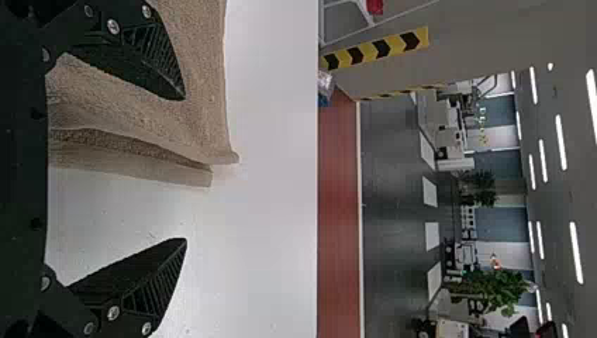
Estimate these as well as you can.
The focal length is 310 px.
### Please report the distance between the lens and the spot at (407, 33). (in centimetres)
about 198cm

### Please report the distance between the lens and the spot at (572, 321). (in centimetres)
about 733cm

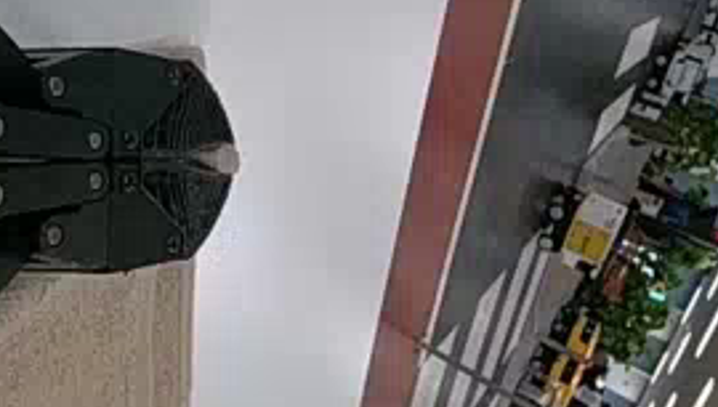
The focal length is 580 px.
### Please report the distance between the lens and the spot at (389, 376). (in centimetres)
about 366cm

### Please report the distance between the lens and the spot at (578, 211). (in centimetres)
about 544cm

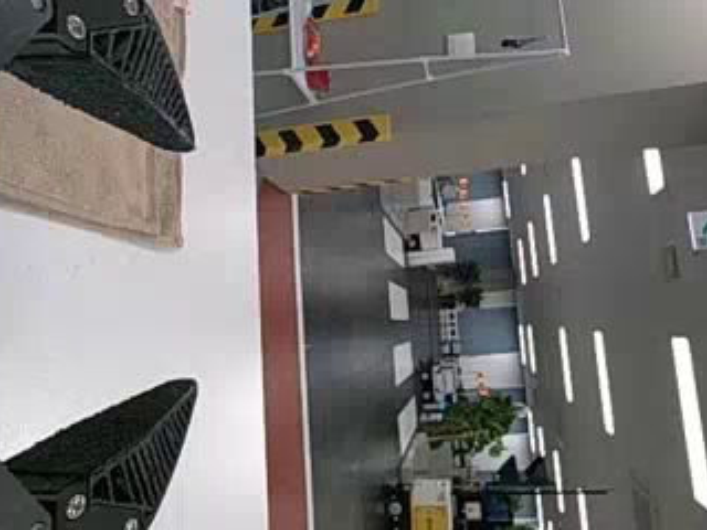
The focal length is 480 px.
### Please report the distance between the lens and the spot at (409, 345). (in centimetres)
about 831cm

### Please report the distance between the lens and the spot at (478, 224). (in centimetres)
about 1069cm

